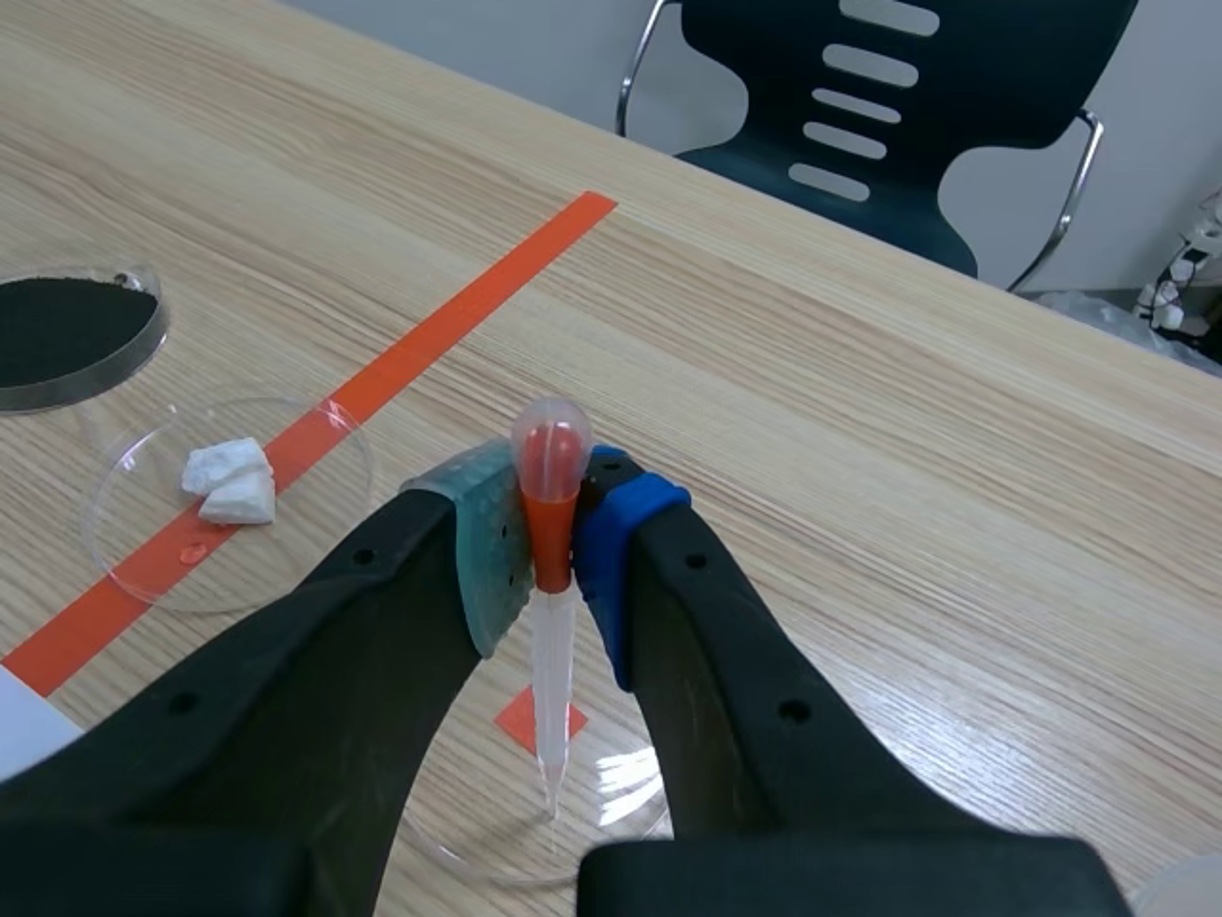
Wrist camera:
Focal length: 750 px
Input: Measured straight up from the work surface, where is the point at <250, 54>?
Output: It's 0 millimetres up.
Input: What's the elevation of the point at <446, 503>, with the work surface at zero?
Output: It's 144 millimetres up.
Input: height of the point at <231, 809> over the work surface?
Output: It's 158 millimetres up.
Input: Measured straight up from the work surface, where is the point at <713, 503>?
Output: Its height is 0 millimetres.
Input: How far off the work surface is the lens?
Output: It's 226 millimetres up.
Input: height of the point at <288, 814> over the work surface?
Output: Its height is 150 millimetres.
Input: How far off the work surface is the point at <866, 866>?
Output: It's 180 millimetres up.
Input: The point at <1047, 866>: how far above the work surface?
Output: It's 181 millimetres up.
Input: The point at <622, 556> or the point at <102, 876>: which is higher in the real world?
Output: The point at <102, 876> is higher.
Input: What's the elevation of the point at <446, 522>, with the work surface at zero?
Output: Its height is 144 millimetres.
